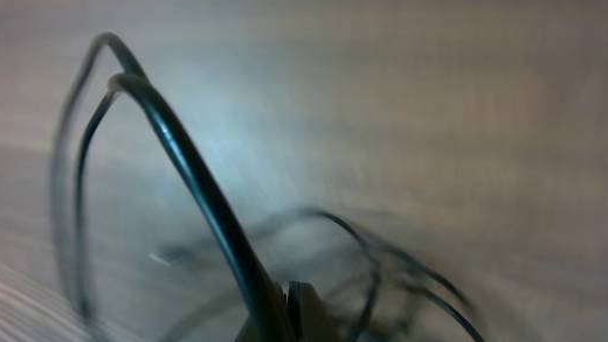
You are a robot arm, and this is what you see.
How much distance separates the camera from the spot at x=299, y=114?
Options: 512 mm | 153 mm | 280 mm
280 mm
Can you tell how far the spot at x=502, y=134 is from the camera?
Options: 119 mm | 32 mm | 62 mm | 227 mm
227 mm
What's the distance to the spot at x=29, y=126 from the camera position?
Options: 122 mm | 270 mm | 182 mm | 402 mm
402 mm
